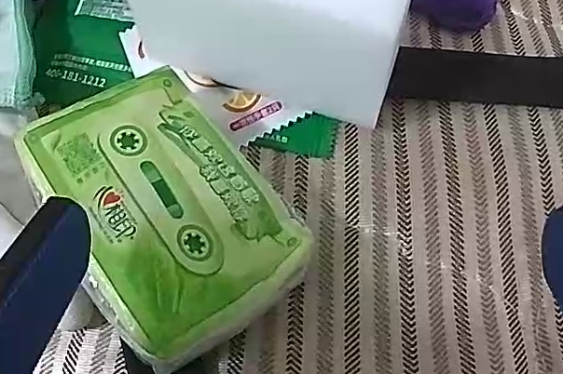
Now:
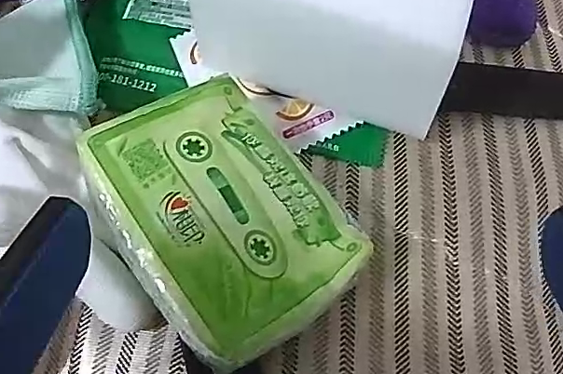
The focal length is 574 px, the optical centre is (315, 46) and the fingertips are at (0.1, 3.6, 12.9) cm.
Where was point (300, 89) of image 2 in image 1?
[245, 80]
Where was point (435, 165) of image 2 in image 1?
[388, 155]
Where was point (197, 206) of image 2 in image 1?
[129, 200]
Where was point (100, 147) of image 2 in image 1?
[35, 142]
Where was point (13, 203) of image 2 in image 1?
out of view
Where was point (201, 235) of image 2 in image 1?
[133, 231]
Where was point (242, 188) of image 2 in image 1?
[177, 182]
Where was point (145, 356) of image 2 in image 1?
[91, 355]
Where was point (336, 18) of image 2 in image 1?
[275, 6]
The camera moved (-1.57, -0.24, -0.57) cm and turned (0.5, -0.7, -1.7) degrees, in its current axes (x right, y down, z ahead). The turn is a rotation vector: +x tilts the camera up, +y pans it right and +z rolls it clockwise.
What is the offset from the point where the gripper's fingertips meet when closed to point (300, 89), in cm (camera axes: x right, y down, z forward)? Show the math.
In image 1: (245, 80)
Lens distortion: small
Corrected for the turn = (245, 80) rotated by (-0.5, 0.7, 1.7) degrees = (251, 83)
Disparity in x = 251 − 300 = -49 px
Pixels from centre = 251 − 315 = -64 px
Depth = (focal length × move right − pixels from centre × move ahead) ÷ disparity = (574 × (-1.57) − (-64) × (-0.57)) ÷ (-49) = (-901.18 − 36.48) ÷ (-49) = -937.66 ÷ (-49) = 19.1 cm
Right of the camera = (x − centre x) × depth ÷ focal length = (300 − 315) × 19.1 ÷ 574 = -0.5 cm
Down from the camera = (y − centre y) × depth ÷ focal length = (89 − 46) × 19.1 ÷ 574 = 1.4 cm
Offset = (right, down, depth) − fingertips = (-0.5, 1.4, 19.1) − (0.1, 3.6, 12.9) = (-0.6, -2.2, 6.2) cm
Between the fingers? no
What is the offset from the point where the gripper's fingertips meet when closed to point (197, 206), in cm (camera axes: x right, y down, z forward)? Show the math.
In image 1: (129, 200)
Lens distortion: too large to triangulate
Estimated depth ≈ 14.0 cm
Right of the camera ≈ -3.0 cm
Down from the camera ≈ 4.1 cm
Offset = (right, down, depth) − fingertips = (-3.0, 4.1, 14.0) − (0.1, 3.6, 12.9) = (-3.1, 0.5, 1.1) cm
Between the fingers? maybe
